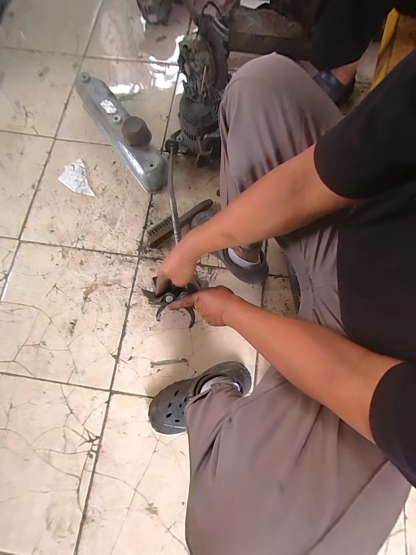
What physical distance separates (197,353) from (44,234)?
0.63 m

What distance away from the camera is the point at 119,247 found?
0.70 meters

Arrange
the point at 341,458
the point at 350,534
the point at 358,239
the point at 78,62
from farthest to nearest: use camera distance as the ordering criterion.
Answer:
the point at 78,62, the point at 358,239, the point at 341,458, the point at 350,534

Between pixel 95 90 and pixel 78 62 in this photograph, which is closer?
pixel 95 90

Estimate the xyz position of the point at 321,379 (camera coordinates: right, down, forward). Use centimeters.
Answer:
(11.4, 10.3, 21.7)

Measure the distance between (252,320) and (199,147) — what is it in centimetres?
58.7

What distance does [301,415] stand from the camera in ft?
0.75

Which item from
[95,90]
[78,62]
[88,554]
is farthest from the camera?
[78,62]

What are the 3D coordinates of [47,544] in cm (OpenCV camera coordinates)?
(-40.0, 66.2, 53.4)

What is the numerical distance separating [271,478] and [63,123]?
1124 millimetres

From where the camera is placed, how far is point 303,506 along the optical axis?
16.7 cm

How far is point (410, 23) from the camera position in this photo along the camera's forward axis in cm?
63.7

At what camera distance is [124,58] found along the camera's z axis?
86.5cm

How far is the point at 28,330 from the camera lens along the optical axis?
0.65m

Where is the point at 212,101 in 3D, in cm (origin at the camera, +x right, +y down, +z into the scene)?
(1.3, -48.9, 60.0)

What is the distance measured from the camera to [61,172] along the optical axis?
753 millimetres

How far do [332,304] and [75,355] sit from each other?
2.232ft

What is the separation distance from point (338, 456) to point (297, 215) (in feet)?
0.88

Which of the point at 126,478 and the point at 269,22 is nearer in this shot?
the point at 126,478

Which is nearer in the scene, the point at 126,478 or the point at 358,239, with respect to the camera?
the point at 358,239

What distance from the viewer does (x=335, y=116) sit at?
27.3cm

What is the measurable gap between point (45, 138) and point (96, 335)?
0.74 meters

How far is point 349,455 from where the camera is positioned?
0.20 m
